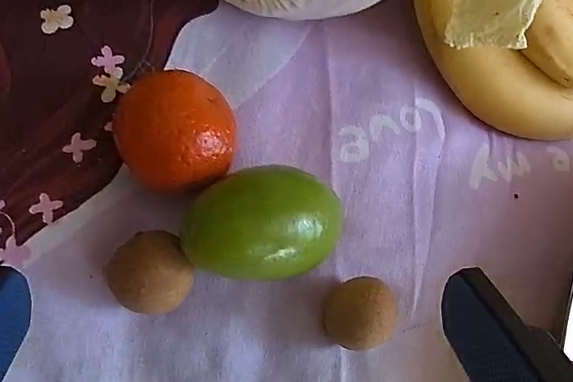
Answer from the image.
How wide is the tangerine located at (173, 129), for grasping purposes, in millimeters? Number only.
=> 38
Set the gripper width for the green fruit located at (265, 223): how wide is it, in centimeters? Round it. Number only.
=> 3
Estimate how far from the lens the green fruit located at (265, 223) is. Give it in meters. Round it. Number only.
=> 0.14
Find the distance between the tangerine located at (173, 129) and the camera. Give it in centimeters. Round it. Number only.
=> 15
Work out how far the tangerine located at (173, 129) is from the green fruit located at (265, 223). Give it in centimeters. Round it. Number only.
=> 4
